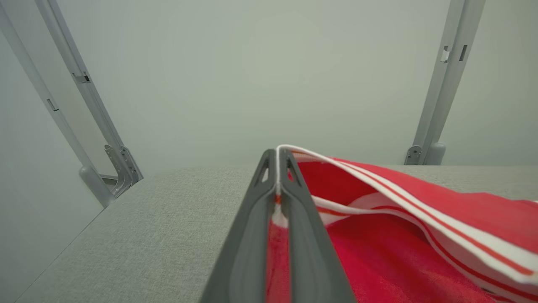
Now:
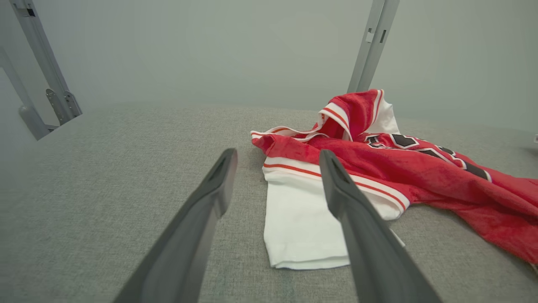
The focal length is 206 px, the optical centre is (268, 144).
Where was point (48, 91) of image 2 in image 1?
[106, 146]
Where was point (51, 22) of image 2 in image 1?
[104, 85]
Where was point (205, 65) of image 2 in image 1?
[249, 111]
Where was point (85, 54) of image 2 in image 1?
[136, 111]
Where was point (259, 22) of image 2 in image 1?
[304, 60]
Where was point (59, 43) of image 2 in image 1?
[113, 104]
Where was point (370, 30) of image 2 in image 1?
[445, 48]
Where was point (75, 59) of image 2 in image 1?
[126, 116]
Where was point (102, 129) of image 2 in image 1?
[142, 225]
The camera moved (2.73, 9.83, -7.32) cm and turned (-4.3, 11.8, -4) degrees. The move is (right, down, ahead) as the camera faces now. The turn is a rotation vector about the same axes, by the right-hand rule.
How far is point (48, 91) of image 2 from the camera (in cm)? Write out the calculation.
Same point in image 1: (106, 146)
Lens distortion: too large to triangulate
Depth by eye: about 69.3 cm
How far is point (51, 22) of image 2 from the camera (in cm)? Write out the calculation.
Same point in image 1: (104, 85)
Lens distortion: too large to triangulate
Depth by eye: about 57.7 cm
